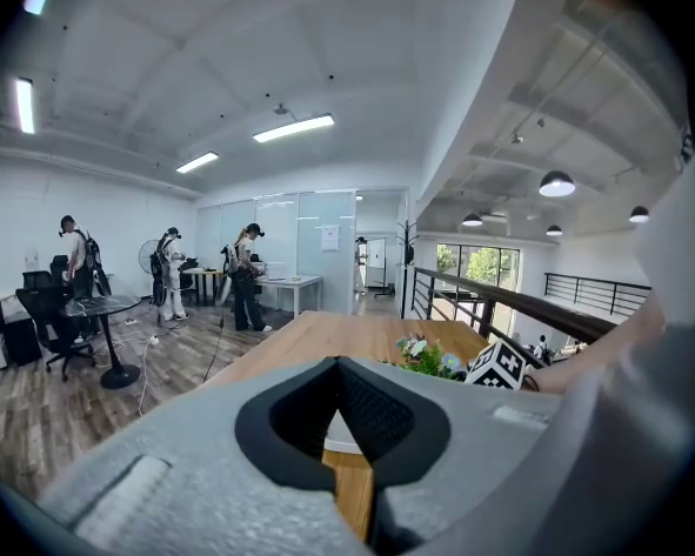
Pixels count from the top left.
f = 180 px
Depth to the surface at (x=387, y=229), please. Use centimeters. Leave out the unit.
518.6
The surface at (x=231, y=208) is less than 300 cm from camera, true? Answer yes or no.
no
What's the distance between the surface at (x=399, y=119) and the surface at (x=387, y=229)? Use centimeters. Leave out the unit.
306.4
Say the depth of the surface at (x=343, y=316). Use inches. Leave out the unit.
44.1
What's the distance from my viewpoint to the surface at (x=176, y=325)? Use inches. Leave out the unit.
87.8
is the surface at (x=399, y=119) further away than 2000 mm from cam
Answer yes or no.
yes
